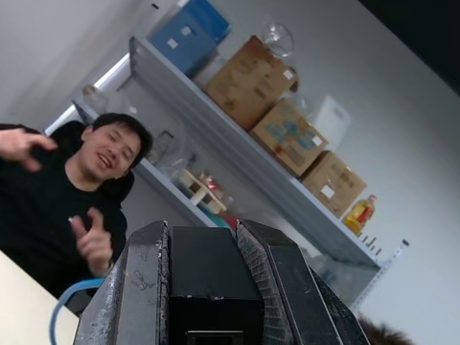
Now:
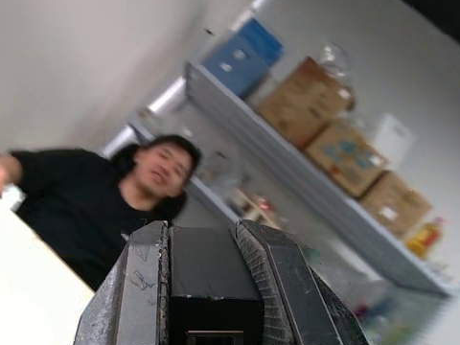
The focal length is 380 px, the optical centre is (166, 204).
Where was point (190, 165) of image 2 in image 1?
[139, 148]
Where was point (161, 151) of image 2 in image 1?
[109, 133]
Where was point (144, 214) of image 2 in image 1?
[90, 195]
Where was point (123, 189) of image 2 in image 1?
[68, 170]
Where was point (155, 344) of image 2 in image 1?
on the gripper
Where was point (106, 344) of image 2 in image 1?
on the gripper
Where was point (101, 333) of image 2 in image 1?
on the gripper
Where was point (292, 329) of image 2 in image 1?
on the gripper
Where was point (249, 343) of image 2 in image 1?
on the gripper
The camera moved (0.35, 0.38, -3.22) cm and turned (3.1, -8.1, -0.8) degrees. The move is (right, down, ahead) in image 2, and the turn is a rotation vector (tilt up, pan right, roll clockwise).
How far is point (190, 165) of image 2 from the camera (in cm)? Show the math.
In image 1: (139, 148)
Lens distortion: small
With the camera's turn undone = (139, 148) rotated by (-3.1, 8.1, 0.8) degrees = (193, 169)
Disparity in y = 169 - 165 = 4 px, too small to triangulate
Depth ≈ 108.6 cm
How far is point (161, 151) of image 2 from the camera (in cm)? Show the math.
In image 1: (109, 133)
Lens distortion: small
With the camera's turn undone = (109, 133) rotated by (-3.1, 8.1, 0.8) degrees = (164, 154)
Disparity in x = 164 - 161 = 3 px, too small to triangulate
Depth ≈ 105.4 cm
